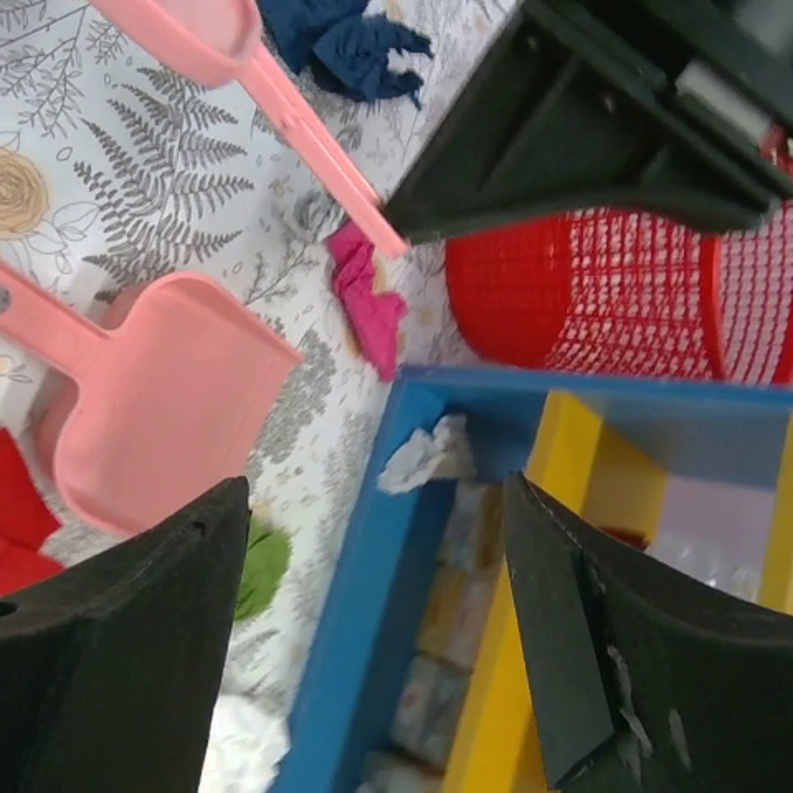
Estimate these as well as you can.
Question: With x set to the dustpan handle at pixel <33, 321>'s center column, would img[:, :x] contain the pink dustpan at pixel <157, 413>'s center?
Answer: no

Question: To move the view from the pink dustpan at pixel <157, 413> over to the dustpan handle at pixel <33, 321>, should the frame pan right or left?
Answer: left

